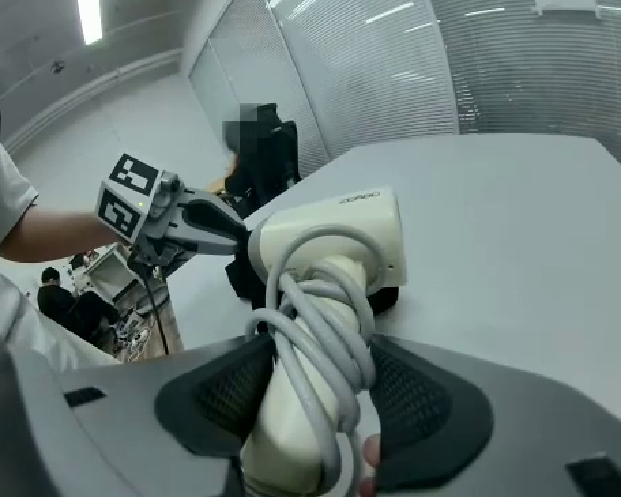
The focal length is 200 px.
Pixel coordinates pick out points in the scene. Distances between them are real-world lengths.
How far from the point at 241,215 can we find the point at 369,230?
60.62 inches

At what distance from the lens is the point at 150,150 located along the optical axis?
2.538m

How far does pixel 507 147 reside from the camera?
0.377 meters

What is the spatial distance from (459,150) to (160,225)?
0.703 metres

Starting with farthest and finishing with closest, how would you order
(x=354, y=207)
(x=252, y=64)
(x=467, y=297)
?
(x=252, y=64) > (x=467, y=297) > (x=354, y=207)

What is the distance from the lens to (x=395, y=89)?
39.08 inches

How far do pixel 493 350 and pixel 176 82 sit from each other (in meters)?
4.196

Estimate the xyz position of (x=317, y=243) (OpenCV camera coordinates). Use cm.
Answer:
(0.4, -0.3, 11.9)

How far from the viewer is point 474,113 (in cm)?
78.2

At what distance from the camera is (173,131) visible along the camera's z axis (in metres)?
2.641

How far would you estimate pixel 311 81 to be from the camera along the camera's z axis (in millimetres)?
1326

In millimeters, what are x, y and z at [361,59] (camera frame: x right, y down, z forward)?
(298, -1187, 986)

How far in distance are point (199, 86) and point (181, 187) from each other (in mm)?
3425

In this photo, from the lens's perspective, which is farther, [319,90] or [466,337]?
[319,90]

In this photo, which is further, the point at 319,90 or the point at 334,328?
the point at 319,90

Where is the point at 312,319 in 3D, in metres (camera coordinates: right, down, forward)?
(0.001, 0.029, 0.082)

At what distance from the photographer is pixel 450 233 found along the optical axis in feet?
0.849

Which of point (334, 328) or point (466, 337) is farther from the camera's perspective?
point (466, 337)

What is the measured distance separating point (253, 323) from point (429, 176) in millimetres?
482

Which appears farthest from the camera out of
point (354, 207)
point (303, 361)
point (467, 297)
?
point (467, 297)

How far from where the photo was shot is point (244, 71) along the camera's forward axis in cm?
166.9

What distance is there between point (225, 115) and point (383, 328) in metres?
3.134

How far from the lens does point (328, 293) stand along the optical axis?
97 mm
